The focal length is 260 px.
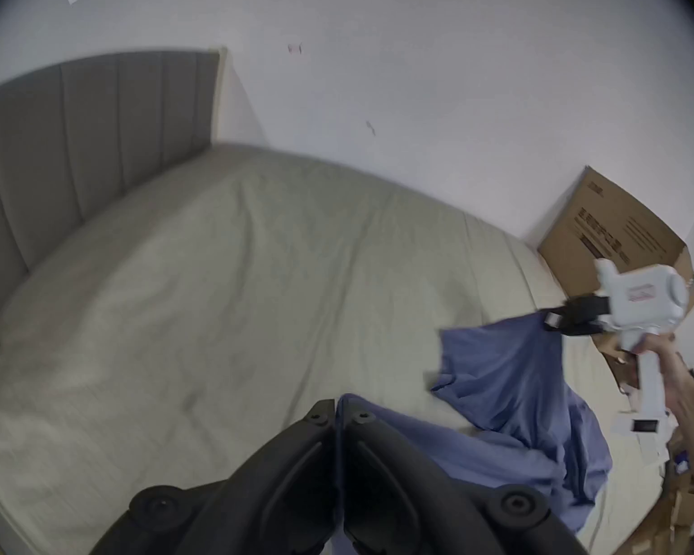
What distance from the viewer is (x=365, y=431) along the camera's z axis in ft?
0.25

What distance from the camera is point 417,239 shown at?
632 millimetres

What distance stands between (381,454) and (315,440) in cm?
2.3

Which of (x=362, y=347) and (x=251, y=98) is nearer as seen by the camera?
(x=362, y=347)

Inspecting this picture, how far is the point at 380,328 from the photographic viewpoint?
0.38 metres

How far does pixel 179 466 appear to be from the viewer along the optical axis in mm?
166

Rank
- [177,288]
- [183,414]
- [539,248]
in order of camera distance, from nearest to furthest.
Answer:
[183,414]
[177,288]
[539,248]

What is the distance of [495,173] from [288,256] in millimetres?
891

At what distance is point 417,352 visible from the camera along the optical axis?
360 millimetres

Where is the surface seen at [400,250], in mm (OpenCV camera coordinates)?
(120, -62, 565)

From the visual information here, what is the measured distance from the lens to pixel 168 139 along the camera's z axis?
55.3cm

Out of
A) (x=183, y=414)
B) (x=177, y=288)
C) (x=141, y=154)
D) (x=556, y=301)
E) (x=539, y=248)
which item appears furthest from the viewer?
(x=539, y=248)

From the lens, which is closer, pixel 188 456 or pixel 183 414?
pixel 188 456

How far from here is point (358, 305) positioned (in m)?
0.40

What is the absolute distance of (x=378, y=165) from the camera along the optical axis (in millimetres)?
905

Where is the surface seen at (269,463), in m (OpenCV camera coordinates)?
(-0.022, 0.054, 0.059)

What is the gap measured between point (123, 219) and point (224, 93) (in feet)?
2.17

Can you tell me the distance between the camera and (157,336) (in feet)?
0.85

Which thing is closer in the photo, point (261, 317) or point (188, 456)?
point (188, 456)

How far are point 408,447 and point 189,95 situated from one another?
36.61 inches

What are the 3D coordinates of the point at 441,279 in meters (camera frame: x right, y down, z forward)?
(0.202, 0.003, 0.525)

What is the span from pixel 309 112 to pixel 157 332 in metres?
0.85

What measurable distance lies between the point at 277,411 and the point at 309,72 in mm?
970
